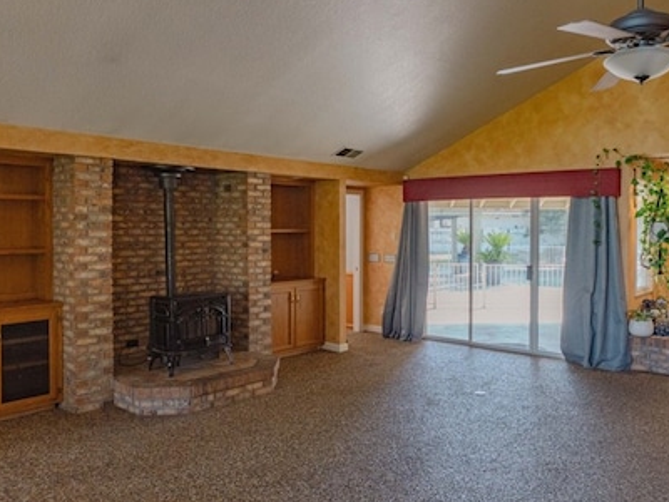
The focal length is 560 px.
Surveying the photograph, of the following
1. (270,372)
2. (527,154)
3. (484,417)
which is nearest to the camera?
(484,417)

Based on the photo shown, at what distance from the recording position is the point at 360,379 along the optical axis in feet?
19.9

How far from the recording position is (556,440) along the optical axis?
4164 mm

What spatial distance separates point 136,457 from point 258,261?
9.04 feet

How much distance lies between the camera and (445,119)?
6624mm

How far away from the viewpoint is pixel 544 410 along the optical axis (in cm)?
485

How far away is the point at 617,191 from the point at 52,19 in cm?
552

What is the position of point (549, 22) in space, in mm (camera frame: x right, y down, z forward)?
(2013, -2143, 4987)

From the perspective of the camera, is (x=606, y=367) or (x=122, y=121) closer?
(x=122, y=121)

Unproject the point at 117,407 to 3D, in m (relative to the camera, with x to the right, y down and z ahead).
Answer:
(-1.88, 1.38, 5.36)

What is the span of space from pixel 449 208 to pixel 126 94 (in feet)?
14.8

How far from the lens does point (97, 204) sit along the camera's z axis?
17.3ft

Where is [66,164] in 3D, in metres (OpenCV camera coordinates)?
(-2.29, -0.76, 5.22)

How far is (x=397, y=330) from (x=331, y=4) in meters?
5.07

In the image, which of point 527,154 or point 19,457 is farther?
point 527,154

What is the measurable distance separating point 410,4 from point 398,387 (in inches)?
142

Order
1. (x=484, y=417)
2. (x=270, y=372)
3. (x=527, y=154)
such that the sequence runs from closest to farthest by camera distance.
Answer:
(x=484, y=417) → (x=270, y=372) → (x=527, y=154)

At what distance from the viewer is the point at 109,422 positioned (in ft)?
16.4

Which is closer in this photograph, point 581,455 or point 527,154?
point 581,455

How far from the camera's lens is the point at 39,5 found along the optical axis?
11.5ft

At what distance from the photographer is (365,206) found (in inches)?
342

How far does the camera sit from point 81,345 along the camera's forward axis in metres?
5.25

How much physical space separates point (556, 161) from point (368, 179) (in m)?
2.48
